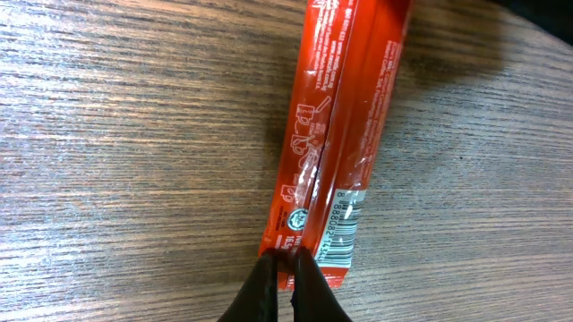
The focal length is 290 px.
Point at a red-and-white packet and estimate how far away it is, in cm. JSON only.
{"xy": [354, 28], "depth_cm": 7.8}
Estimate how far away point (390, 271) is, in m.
0.115
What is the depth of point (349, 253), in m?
0.099
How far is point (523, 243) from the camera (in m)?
0.135
